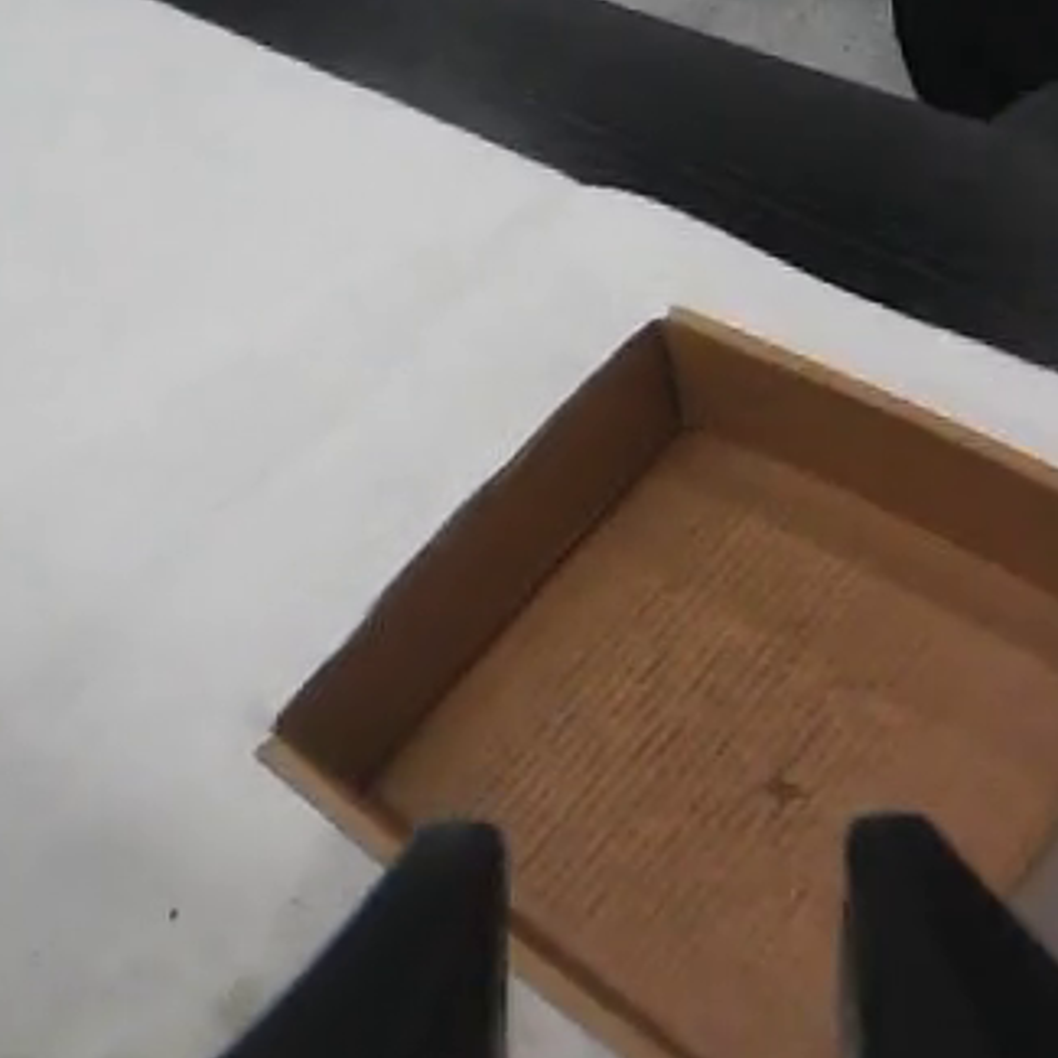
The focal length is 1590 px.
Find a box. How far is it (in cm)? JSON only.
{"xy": [496, 561], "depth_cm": 40.5}
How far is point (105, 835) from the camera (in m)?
0.404
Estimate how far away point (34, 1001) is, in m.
0.381
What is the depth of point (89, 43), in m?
0.620
